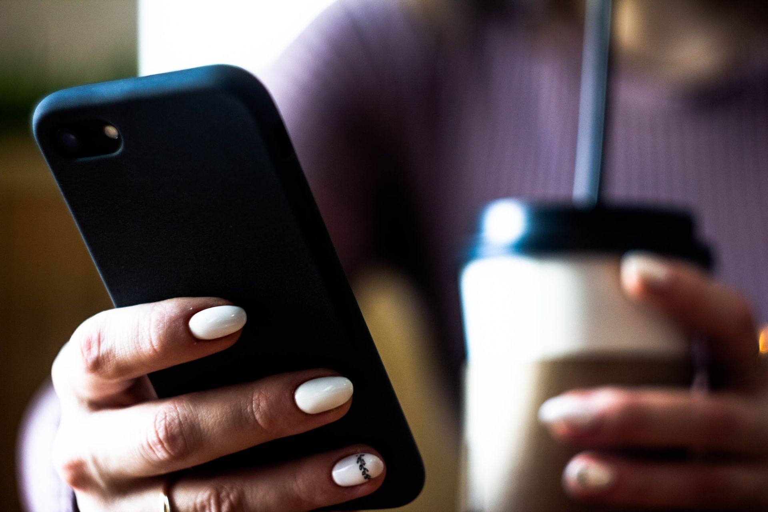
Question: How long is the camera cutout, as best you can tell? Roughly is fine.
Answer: 2 cm.

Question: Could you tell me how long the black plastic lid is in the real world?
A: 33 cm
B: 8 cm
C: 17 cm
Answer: B

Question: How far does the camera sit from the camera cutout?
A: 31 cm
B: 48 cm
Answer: A

